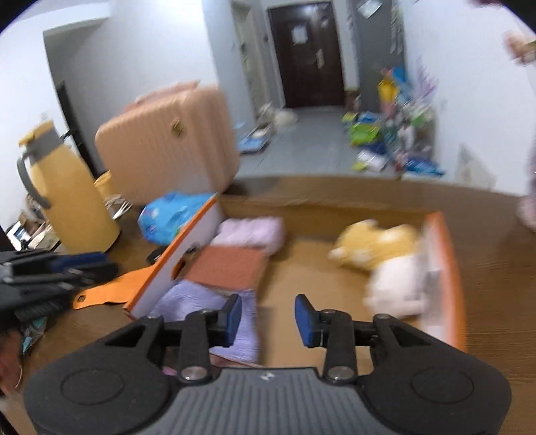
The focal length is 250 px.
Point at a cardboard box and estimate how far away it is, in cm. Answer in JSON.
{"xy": [302, 268], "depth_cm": 33.0}
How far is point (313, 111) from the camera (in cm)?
385.1
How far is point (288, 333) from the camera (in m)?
0.26
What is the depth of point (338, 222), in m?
0.33
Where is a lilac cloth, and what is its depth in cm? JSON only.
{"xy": [265, 233], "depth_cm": 33.9}
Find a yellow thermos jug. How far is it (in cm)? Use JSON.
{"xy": [60, 181], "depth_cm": 33.1}
